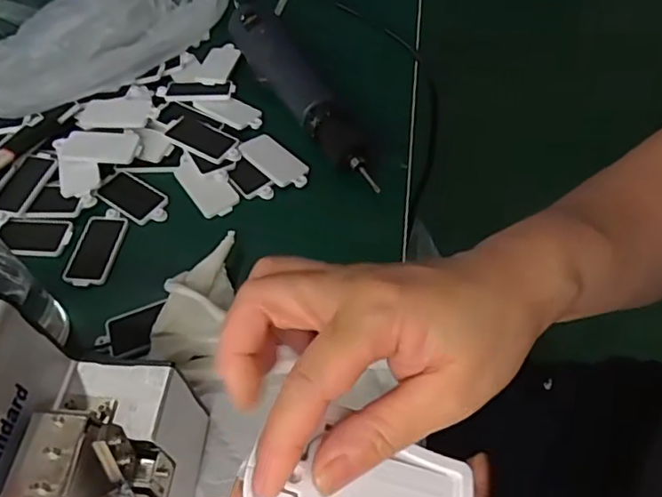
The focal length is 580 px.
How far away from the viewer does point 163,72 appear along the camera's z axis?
556 mm

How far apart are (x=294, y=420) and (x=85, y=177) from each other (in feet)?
1.151

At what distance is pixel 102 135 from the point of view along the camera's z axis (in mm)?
498

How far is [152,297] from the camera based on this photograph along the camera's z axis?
42.0 centimetres

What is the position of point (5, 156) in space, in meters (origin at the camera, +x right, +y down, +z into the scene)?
(-0.266, -0.075, 0.475)

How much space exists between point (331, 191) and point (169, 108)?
0.177 metres

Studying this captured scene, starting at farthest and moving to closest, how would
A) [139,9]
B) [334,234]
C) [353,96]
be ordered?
[139,9] → [353,96] → [334,234]

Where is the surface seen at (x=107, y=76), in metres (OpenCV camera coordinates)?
(-0.199, -0.154, 0.515)

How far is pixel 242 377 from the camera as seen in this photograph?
0.228 m

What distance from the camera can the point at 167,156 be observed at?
49.4 centimetres

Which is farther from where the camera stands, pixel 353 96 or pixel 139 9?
pixel 139 9

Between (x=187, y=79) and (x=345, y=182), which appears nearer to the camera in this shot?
(x=345, y=182)

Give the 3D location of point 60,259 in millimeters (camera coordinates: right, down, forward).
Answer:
(-208, 8, 447)

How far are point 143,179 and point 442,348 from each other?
0.353 metres

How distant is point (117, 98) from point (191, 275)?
0.221 m

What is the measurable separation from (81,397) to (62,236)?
0.202m

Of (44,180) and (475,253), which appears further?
(44,180)

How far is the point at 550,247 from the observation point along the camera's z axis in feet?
0.838

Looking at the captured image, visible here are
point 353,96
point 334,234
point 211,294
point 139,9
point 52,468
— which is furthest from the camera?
point 139,9

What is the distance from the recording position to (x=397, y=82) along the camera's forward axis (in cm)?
55.2

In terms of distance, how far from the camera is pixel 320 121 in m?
0.470

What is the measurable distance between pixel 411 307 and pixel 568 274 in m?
0.083

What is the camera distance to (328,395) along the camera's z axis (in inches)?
8.14
